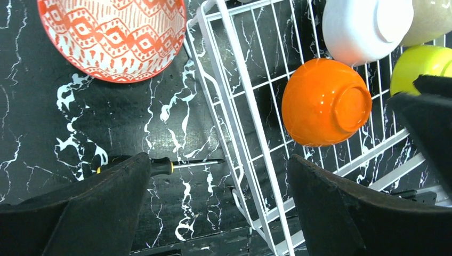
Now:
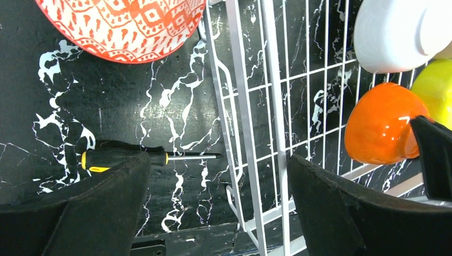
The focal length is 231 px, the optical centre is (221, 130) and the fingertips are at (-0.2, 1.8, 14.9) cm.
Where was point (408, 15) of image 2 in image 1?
[363, 10]
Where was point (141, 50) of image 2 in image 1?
[138, 72]
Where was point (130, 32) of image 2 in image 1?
[129, 59]
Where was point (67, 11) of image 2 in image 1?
[77, 49]
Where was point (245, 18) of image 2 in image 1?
[225, 35]
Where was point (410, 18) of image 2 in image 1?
[365, 13]
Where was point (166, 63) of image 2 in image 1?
[162, 82]
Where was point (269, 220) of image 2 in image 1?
[276, 216]
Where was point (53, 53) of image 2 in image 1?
[67, 85]
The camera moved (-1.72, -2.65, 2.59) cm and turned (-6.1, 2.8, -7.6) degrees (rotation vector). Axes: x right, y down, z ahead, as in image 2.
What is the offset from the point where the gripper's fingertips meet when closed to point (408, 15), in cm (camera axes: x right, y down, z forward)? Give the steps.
In image 1: (363, 10)
Lens distortion: small
With the camera's turn undone = (363, 10) rotated by (6.1, -2.8, 7.6) degrees = (372, 2)
Parallax in x = 372 - 408 = -36 px
Pixels from centre = 372 - 221 = 151 px
Depth = (focal length · move right - pixels from centre · move ahead) / parallax = (231 · (-1.72) - 151 · 2.59) / (-36) = (-397.32 - 391.09) / (-36) = -788.41 / (-36) = 21.9 cm
Right of the camera ≈ 18.0 cm
Down from the camera ≈ -11.1 cm
From the fingertips = (right, down, depth) - fingertips = (18.0, -11.1, 21.9) - (-0.2, 1.8, 14.9) = (18.2, -12.9, 7.0) cm
Would closing now pinch that exact spot? no
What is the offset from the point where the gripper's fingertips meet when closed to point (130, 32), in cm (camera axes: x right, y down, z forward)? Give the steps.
In image 1: (129, 59)
Lens distortion: small
With the camera's turn undone = (129, 59) rotated by (6.1, -2.8, 7.6) degrees = (124, 16)
Parallax in y = 16 - 32 = -16 px
Pixels from centre = 16 - 130 = -114 px
Depth = (focal length · move down - pixels from centre · move ahead) / parallax = (231 · (-2.65) - (-114) · 2.59) / (-16) = (-612.15 - (-295.26)) / (-16) = -316.89 / (-16) = 19.8 cm
Right of the camera = (x - centre x) · depth / focal length = (130 - 221) · 19.8 / 231 = -7.8 cm
Down from the camera = (y - centre y) · depth / focal length = (32 - 130) · 19.8 / 231 = -8.4 cm
From the fingertips = (right, down, depth) - fingertips = (-7.8, -8.4, 19.8) - (-0.2, 1.8, 14.9) = (-7.6, -10.2, 4.9) cm
Would closing now pinch that exact spot? no
